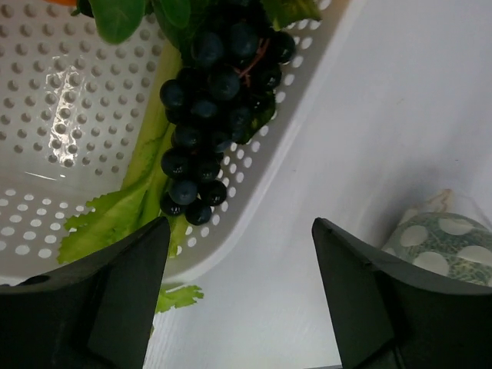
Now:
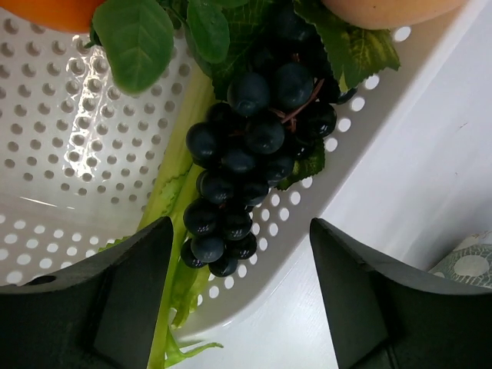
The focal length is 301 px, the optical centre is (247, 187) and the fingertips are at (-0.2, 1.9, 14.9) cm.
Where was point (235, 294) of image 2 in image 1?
[210, 239]
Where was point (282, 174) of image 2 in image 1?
[242, 122]
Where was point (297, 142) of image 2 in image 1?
[252, 96]
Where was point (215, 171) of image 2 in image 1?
[186, 121]
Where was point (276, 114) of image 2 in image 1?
[232, 68]
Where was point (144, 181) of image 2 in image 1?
[125, 152]
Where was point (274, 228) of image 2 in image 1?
[241, 176]
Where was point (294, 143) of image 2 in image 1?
[250, 96]
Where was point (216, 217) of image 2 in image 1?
[188, 160]
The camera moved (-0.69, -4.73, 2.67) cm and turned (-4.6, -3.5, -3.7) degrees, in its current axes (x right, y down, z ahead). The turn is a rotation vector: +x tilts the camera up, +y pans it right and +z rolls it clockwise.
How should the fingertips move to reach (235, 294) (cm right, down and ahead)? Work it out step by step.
In image 1: (210, 239)
Lens distortion: small
Corrected for the turn = (210, 239) rotated by (4.6, 3.5, 3.7) degrees = (226, 212)
Parallax in y = 212 - 294 = -82 px
Pixels from centre = 212 - 187 = 25 px
Depth = (focal length * move down - pixels from centre * move ahead) / parallax = (301 * (-4.73) - 25 * 2.67) / (-82) = (-1423.73 - 66.75) / (-82) = -1490.48 / (-82) = 18.2 cm
Right of the camera = (x - centre x) * depth / focal length = (235 - 247) * 18.2 / 301 = -0.7 cm
Down from the camera = (y - centre y) * depth / focal length = (294 - 187) * 18.2 / 301 = 6.5 cm
Offset = (right, down, depth) - fingertips = (-0.7, 6.5, 18.2) - (-0.2, 1.9, 14.9) = (-0.5, 4.6, 3.3) cm
If I closed now, would that point be between the fingertips? no
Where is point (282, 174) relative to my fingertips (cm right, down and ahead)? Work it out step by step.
In image 1: (242, 122)
Lens distortion: small
Corrected for the turn = (242, 122) rotated by (4.6, 3.5, 3.7) degrees = (266, 97)
Parallax in y = 97 - 174 = -77 px
Pixels from centre = 97 - 187 = -90 px
Depth = (focal length * move down - pixels from centre * move ahead) / parallax = (301 * (-4.73) - (-90) * 2.67) / (-77) = (-1423.73 - (-240.3)) / (-77) = -1183.43 / (-77) = 15.4 cm
Right of the camera = (x - centre x) * depth / focal length = (282 - 247) * 15.4 / 301 = 1.8 cm
Down from the camera = (y - centre y) * depth / focal length = (174 - 187) * 15.4 / 301 = -0.7 cm
Offset = (right, down, depth) - fingertips = (1.8, -0.7, 15.4) - (-0.2, 1.9, 14.9) = (2.0, -2.6, 0.5) cm
If I closed now, would that point be between the fingertips? no
